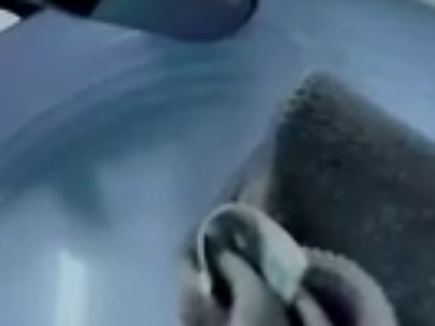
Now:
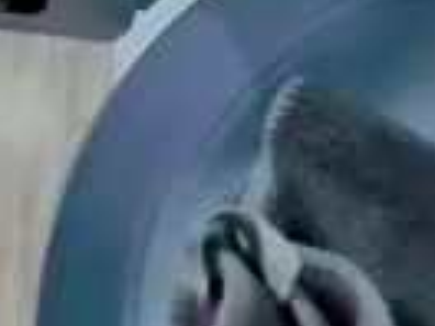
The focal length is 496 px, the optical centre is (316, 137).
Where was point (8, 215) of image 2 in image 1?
out of view
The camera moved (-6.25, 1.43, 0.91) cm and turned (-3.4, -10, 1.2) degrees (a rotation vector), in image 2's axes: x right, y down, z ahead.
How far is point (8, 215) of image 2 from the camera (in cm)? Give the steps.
Match in image 1: out of view, so can't triangulate
Depth: about 115.7 cm
